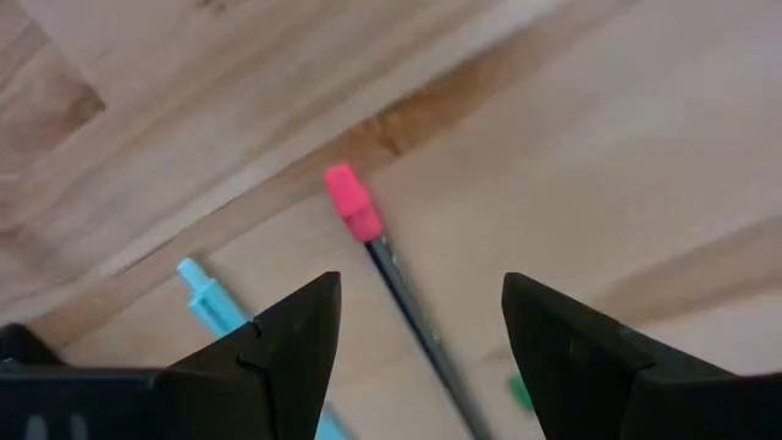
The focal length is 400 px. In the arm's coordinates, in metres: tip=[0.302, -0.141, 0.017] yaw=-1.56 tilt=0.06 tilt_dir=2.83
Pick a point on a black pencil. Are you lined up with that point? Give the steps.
Black pencil: pixel (397, 287)
Going straight down, the gripper lands at: (424, 239)
Offset right in the picture ≈ -0.009 m
Offset up in the picture ≈ -0.019 m
Picture right, in the arm's axes = (cos(yaw), sin(yaw)) = (cos(-1.56), sin(-1.56)) = (0.011, -1.000)
Picture up, in the arm's axes = (-sin(yaw), cos(yaw)) = (1.000, 0.011)
Move = offset right * picture right + offset up * picture up = -0.009 * (0.011, -1.000) + (-0.019) * (1.000, 0.011) = (-0.019, 0.009) m
Target = tip + move = (0.302, -0.141) + (-0.019, 0.009) = (0.283, -0.132) m
Distance to move = sqrt((-0.019)^2 + 0.009^2) = 0.021 m
Lined up (within 0.02 m)? 0.021 >= 0.02, so no
